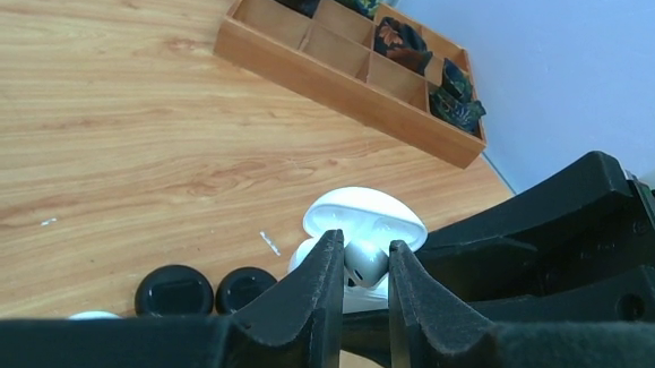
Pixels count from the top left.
Compared with 3 centimeters, is the small white stemmed earbud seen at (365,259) wider?
A: Yes
B: No

B

As the camera sees it, how much left or right, up or down, and forward or back does the charging case seen at (368,214) need to travel to get to the small white stemmed earbud seen at (365,259)?

Left 0.1 centimeters, down 1.4 centimeters, back 1.8 centimeters.

